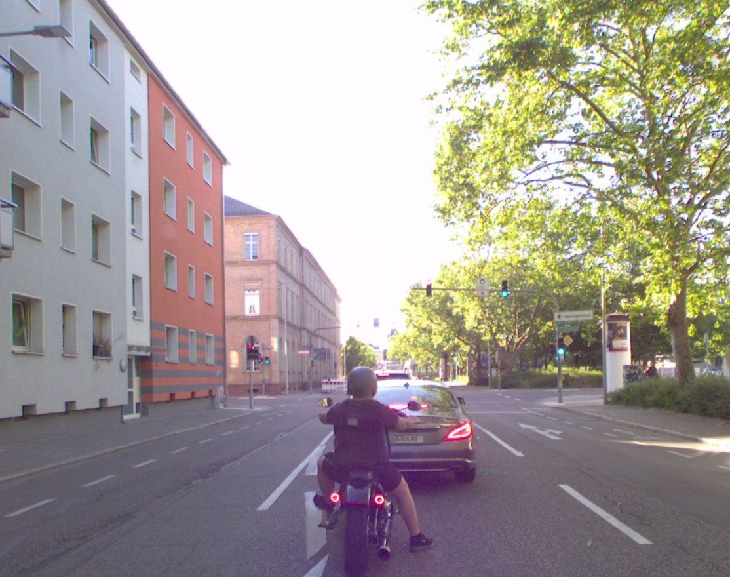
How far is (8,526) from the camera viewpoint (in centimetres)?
681

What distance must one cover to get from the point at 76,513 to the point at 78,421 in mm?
10896

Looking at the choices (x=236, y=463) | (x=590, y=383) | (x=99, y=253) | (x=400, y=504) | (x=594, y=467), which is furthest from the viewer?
(x=590, y=383)

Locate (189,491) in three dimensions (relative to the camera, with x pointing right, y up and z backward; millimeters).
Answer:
(-2420, -2782, -8589)

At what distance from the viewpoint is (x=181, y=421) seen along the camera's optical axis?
21376mm

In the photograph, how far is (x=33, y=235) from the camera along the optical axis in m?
16.0

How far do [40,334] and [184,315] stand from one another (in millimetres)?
10439

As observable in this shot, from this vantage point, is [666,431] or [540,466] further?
[666,431]

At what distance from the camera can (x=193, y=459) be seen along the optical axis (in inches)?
475

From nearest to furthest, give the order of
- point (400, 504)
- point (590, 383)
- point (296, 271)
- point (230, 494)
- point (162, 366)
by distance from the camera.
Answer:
point (400, 504)
point (230, 494)
point (162, 366)
point (590, 383)
point (296, 271)

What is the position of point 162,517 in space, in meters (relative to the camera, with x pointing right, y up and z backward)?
(-2.29, -2.56, -6.98)

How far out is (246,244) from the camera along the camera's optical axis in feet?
164

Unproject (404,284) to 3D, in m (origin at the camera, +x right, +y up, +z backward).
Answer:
(4.75, 0.10, -75.97)

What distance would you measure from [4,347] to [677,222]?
1711cm

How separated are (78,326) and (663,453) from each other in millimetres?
14715

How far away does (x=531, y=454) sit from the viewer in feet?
36.8

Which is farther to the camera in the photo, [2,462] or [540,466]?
[2,462]

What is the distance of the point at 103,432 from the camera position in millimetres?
17441

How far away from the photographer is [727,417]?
16.4m

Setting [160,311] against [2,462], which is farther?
[160,311]

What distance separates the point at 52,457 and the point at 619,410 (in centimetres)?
1816

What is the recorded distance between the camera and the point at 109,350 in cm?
1918

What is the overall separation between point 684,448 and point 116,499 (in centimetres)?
1041
